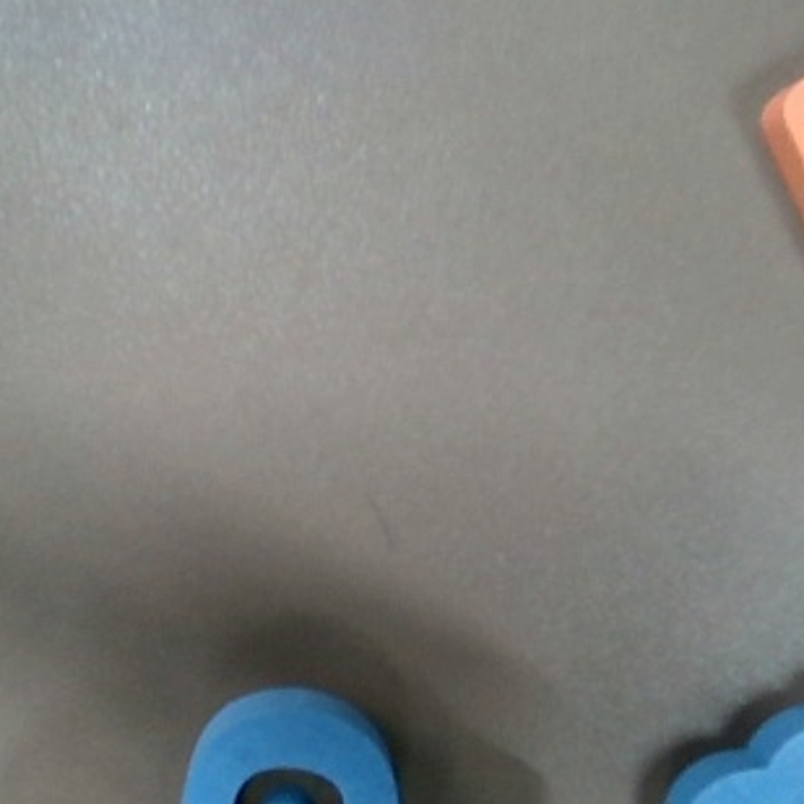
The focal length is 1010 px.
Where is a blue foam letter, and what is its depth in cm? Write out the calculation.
Pixel: (292, 727)
Opposite edges: (183, 800), (399, 800)
Apparent span = 399 - 183 = 216 px
Real span: about 3.1 cm
Depth = focal length * real span / apparent span = 1010 * 3.1 / 216 = 14.5 cm
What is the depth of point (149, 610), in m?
0.147
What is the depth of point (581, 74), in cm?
13.8
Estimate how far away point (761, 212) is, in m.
0.141
